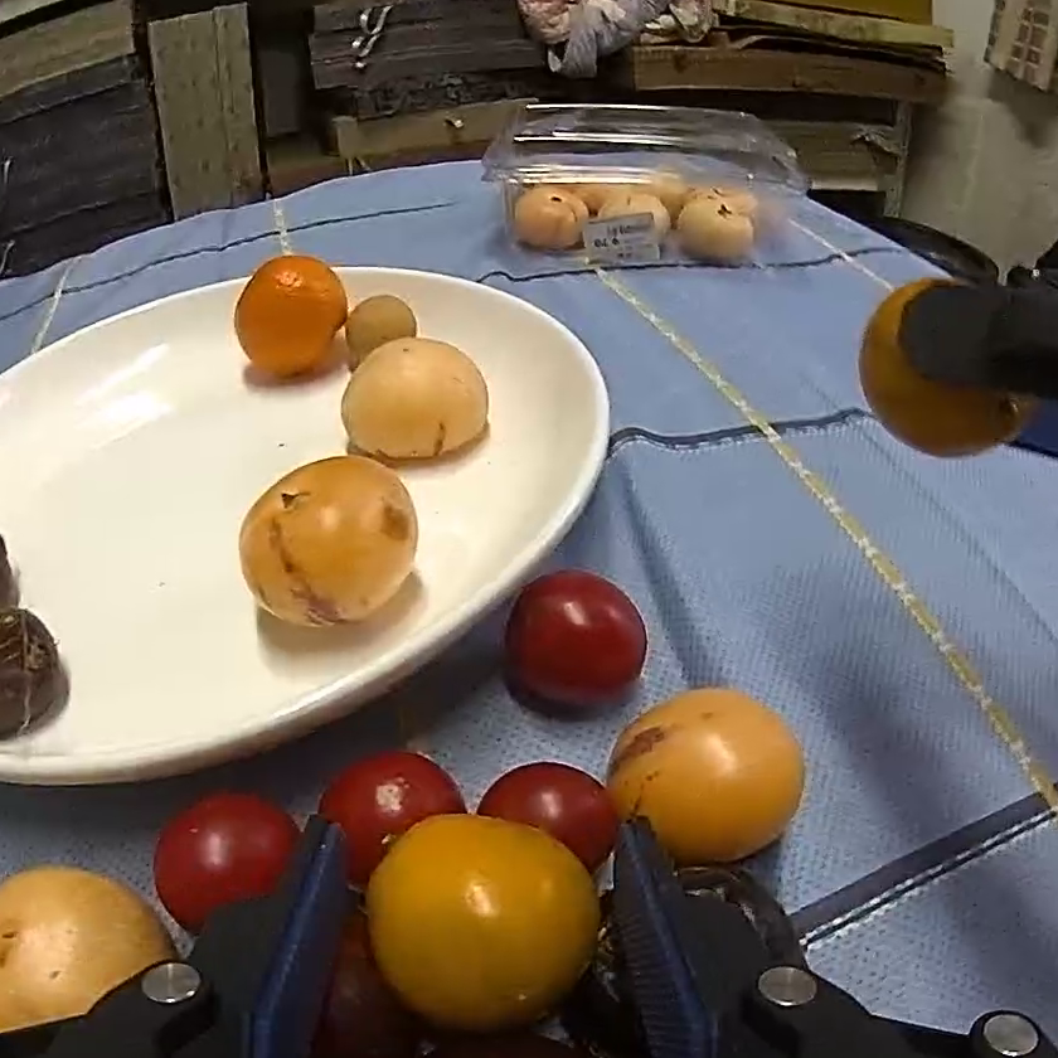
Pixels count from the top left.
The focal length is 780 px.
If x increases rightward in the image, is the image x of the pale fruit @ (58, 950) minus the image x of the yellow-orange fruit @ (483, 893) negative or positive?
negative
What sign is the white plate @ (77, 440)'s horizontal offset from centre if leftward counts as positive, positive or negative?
positive
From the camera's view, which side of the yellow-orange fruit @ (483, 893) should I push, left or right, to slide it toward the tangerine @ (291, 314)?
right
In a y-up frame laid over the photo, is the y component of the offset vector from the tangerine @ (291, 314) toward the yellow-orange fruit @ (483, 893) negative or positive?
negative
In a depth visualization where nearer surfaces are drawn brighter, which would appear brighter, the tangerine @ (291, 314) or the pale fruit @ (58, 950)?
the pale fruit
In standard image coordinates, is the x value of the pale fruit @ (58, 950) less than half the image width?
yes
